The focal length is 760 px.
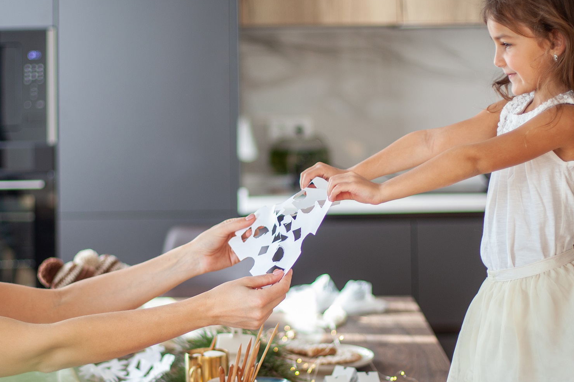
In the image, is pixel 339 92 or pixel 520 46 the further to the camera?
pixel 339 92

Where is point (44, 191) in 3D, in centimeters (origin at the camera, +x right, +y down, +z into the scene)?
(-106, 0, 326)

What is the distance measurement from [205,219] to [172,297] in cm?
119

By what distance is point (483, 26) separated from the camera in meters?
3.81

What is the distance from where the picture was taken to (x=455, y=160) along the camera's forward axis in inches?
53.4

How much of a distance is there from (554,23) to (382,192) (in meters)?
0.47

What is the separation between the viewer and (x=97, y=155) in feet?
10.7

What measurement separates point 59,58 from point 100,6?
29cm

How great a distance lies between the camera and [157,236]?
3276 millimetres

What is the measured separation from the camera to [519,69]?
151cm

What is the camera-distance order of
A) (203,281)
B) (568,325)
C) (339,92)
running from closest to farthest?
1. (568,325)
2. (203,281)
3. (339,92)

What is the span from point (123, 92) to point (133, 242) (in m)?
0.65

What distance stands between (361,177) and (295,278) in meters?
1.88

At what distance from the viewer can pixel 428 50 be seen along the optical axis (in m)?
4.00

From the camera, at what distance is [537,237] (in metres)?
1.44

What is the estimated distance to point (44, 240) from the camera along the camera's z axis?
325 centimetres

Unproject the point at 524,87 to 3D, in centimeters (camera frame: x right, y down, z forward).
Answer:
(46, -20, 153)

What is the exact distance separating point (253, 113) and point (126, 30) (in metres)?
0.89

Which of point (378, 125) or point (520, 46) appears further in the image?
point (378, 125)

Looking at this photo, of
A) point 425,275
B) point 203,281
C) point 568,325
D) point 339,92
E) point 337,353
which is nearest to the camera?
point 568,325

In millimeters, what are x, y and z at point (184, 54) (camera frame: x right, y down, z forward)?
(-446, -591, 3306)

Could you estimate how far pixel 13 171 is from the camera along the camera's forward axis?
327 centimetres

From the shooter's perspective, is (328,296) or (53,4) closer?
(328,296)
